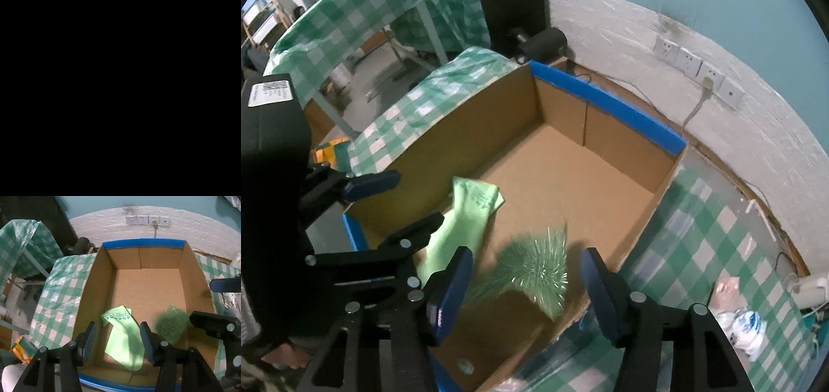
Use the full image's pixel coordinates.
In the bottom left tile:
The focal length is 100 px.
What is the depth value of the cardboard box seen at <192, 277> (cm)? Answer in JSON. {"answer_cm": 19.2}
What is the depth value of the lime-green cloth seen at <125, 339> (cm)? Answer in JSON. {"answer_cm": 21.4}
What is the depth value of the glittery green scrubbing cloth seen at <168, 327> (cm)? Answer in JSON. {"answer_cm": 17.6}
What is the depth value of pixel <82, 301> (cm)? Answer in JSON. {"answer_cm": 17.5}
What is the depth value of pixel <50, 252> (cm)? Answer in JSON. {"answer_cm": 42.5}
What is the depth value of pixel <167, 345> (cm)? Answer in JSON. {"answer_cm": 7.1}
